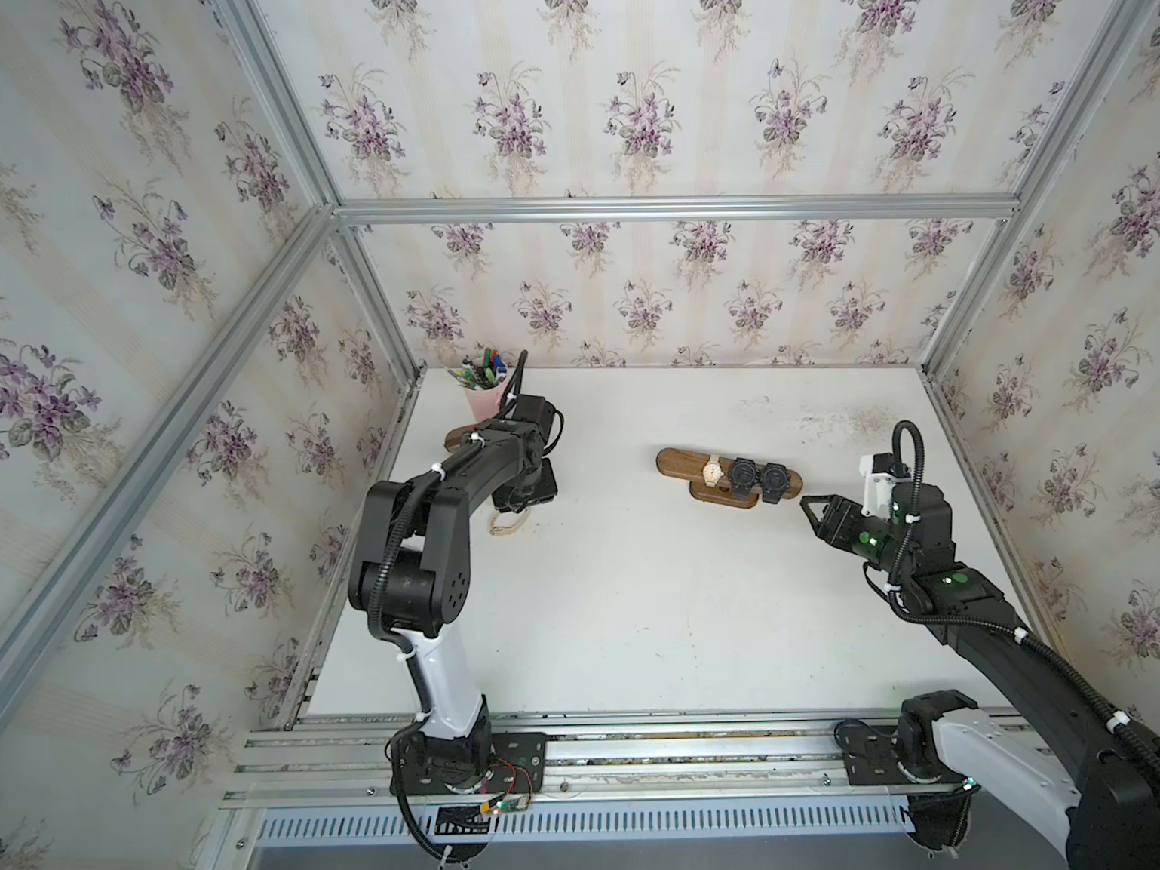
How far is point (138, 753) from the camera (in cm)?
60.7
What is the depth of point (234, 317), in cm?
73.9
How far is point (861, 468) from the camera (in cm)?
76.9
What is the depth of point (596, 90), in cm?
85.0
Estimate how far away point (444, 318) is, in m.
1.147
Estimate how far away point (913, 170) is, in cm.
94.5
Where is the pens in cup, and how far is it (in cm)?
(486, 375), 103.4 cm
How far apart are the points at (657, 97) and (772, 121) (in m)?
0.190
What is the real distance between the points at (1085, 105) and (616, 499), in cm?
96.0
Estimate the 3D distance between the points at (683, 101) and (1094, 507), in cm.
89.4
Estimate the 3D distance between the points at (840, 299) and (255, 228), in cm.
102.2
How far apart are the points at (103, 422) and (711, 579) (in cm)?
79.2
